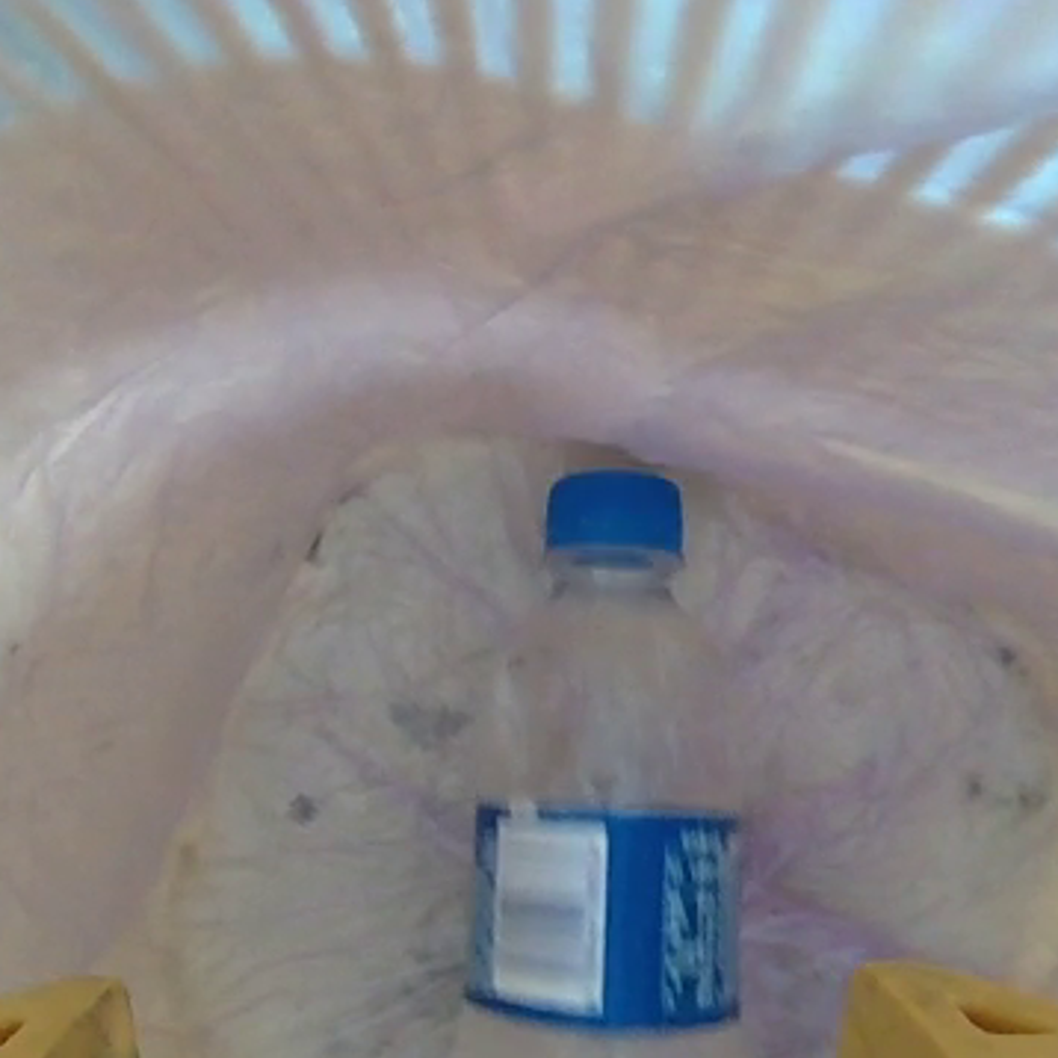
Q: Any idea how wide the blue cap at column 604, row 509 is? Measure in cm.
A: 1.7cm.
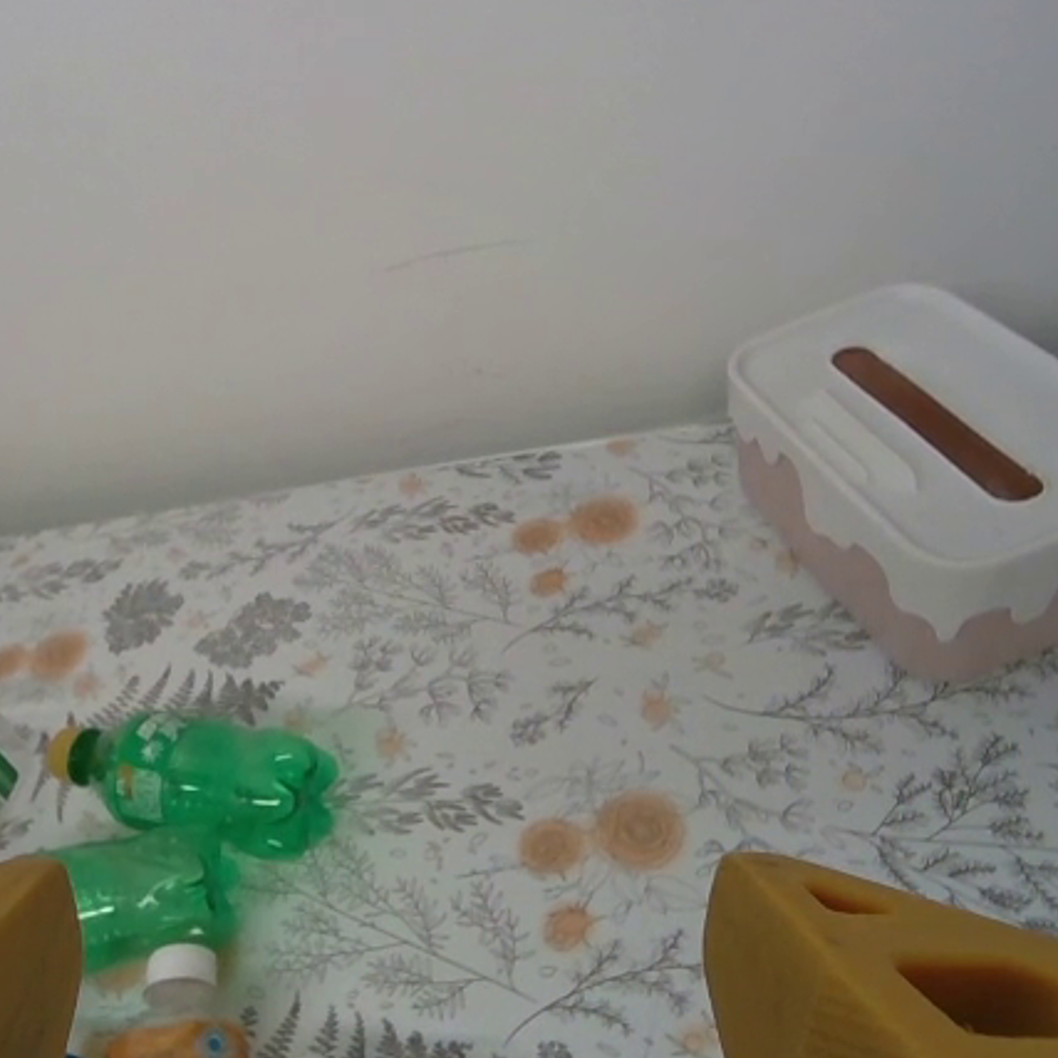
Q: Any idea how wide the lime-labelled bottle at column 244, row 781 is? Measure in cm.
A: 5.0cm.
